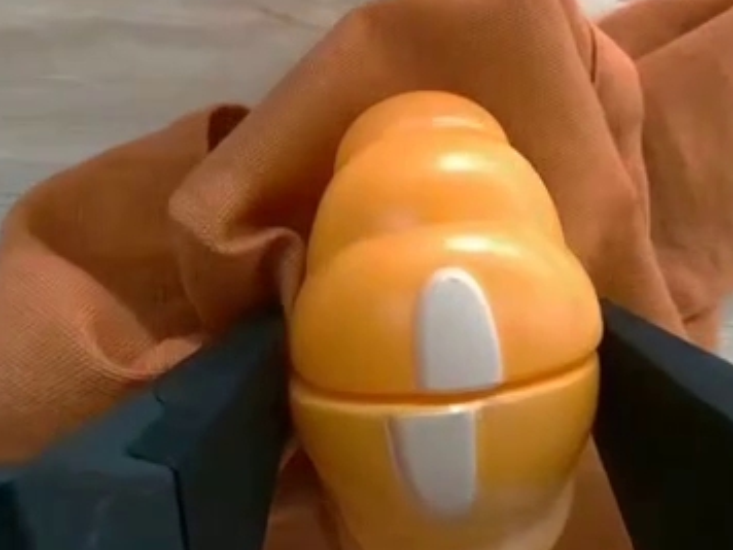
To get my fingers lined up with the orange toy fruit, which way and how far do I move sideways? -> left: 0.003 m
